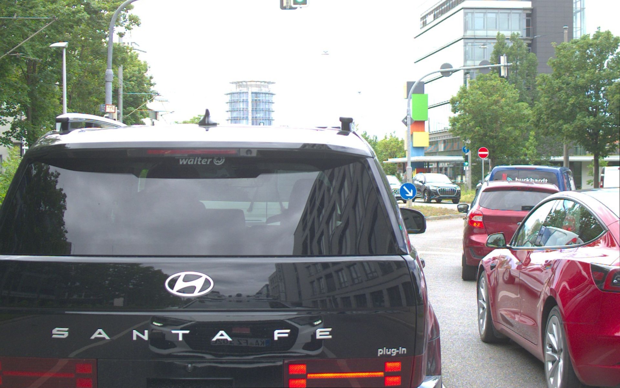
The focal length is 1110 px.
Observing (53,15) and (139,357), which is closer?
(139,357)

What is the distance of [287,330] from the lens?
3781mm

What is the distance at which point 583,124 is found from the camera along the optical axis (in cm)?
6328

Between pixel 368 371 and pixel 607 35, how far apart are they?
64.9m

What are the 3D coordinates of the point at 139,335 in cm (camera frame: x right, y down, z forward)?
(-57, 49, 373)

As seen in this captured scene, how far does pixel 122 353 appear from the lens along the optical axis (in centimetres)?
375

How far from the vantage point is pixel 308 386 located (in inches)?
151

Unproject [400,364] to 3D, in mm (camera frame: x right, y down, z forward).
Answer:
(315, 589, 3766)

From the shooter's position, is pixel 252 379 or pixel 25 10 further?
pixel 25 10

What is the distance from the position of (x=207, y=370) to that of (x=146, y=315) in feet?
0.92

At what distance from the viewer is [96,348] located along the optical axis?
3.76 meters

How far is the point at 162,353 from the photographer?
367 centimetres

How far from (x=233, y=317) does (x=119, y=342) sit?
39cm

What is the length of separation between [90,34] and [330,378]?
47592 millimetres

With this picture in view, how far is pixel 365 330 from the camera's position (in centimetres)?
378

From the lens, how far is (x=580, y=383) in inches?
269

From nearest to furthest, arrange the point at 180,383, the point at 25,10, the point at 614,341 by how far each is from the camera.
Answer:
the point at 180,383, the point at 614,341, the point at 25,10

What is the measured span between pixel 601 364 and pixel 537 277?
1.74 meters

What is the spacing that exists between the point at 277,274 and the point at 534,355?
516 centimetres

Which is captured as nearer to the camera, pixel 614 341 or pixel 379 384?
pixel 379 384

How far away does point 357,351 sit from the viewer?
369 cm

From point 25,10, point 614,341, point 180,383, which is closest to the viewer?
point 180,383

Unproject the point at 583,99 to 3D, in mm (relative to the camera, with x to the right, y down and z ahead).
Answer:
(15671, -5123, 63055)
